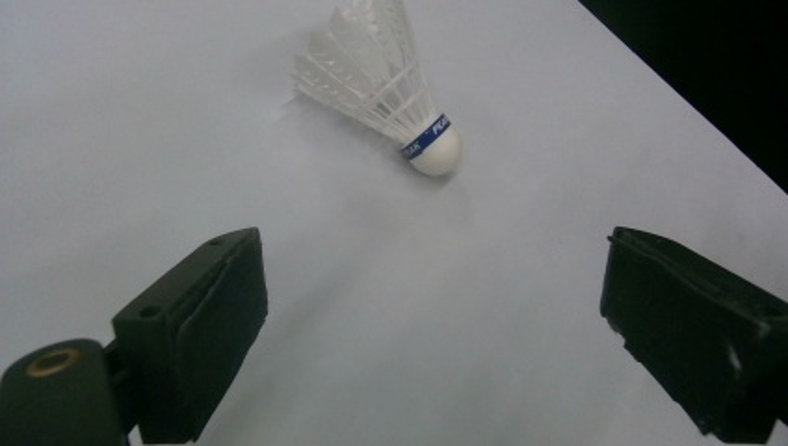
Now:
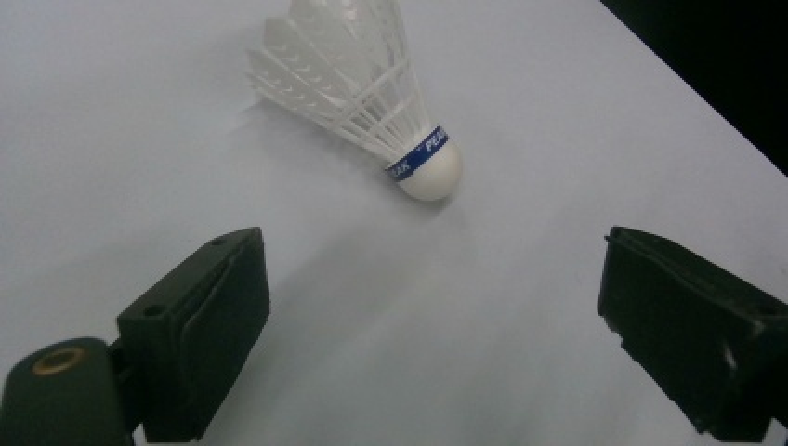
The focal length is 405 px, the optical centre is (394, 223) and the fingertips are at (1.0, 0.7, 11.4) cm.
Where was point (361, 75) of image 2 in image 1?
[382, 74]
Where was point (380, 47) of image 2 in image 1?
[396, 52]
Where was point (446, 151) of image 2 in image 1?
[449, 134]
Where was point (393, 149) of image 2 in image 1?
[406, 133]
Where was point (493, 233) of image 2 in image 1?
[488, 203]
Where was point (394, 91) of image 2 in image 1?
[407, 86]
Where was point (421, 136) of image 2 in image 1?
[428, 122]
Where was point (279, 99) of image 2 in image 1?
[315, 94]
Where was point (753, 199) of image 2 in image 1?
[716, 178]
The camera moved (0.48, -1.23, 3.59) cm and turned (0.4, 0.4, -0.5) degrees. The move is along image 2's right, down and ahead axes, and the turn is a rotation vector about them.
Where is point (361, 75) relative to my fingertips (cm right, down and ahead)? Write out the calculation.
Same point in image 1: (382, 74)
Lens distortion: small
With the camera's turn undone = (382, 74) rotated by (-0.4, -0.4, 0.5) degrees = (380, 77)
Shift in x = 380 - 361 = 19 px
Pixels from centre = 380 - 394 = -14 px
Depth = (focal length * move right - pixels from centre * move ahead) / shift = (405 * 0.48 - (-14) * 3.59) / 19 = (194.4 - (-50.26)) / 19 = 244.66 / 19 = 12.9 cm
Right of the camera = (x - centre x) * depth / focal length = (361 - 394) * 12.9 / 405 = -1.1 cm
Down from the camera = (y - centre y) * depth / focal length = (75 - 223) * 12.9 / 405 = -4.7 cm
From the fingertips = (right, down, depth) - fingertips = (-1.1, -4.7, 12.9) - (1.0, 0.7, 11.4) = (-2.1, -5.4, 1.5) cm
Between the fingers? no
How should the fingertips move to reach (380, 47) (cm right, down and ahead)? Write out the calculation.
Same point in image 1: (396, 52)
Lens distortion: small
With the camera's turn undone = (396, 52) rotated by (-0.4, -0.4, 0.5) degrees = (395, 55)
Shift in x = 395 - 380 = 15 px
Pixels from centre = 395 - 394 = 1 px
Depth = (focal length * move right - pixels from centre * move ahead) / shift = (405 * 0.48 - 1 * 3.59) / 15 = (194.4 - 3.59) / 15 = 190.81 / 15 = 12.7 cm
Right of the camera = (x - centre x) * depth / focal length = (380 - 394) * 12.7 / 405 = -0.4 cm
Down from the camera = (y - centre y) * depth / focal length = (47 - 223) * 12.7 / 405 = -5.5 cm
From the fingertips = (right, down, depth) - fingertips = (-0.4, -5.5, 12.7) - (1.0, 0.7, 11.4) = (-1.4, -6.2, 1.3) cm
Between the fingers? no
